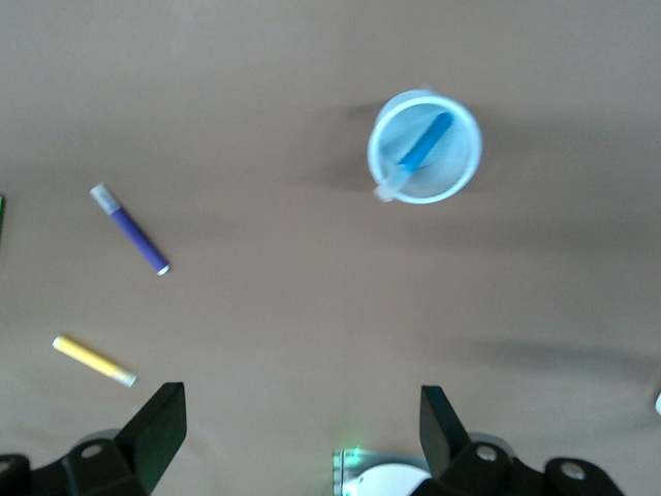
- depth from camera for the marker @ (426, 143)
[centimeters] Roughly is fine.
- 38 centimeters
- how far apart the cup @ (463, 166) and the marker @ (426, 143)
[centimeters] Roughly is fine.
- 4 centimeters
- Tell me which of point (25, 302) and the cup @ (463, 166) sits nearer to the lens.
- the cup @ (463, 166)
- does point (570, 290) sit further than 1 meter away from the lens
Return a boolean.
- false
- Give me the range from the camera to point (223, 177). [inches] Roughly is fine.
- 18 inches
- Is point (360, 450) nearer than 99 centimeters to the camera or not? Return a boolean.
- true
